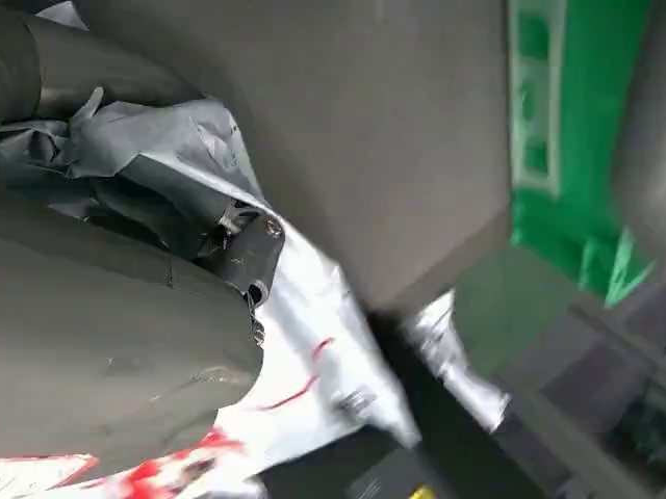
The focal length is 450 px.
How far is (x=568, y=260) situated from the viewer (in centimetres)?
38.6

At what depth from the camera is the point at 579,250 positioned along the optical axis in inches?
14.50

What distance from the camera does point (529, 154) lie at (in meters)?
0.334

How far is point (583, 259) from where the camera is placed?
0.372 meters

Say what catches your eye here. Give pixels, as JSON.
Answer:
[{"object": "crumpled parcel", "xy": [170, 156]}]

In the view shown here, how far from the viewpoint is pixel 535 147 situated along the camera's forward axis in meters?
0.326
